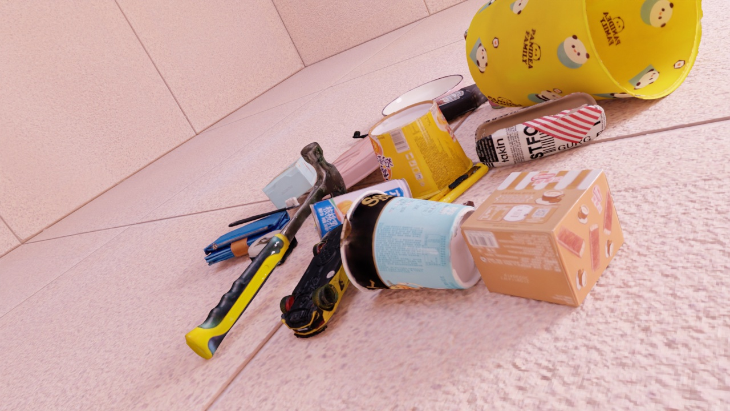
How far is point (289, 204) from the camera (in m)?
0.894
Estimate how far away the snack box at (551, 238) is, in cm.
46.4
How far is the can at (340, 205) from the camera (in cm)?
71.2
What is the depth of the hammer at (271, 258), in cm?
69.9
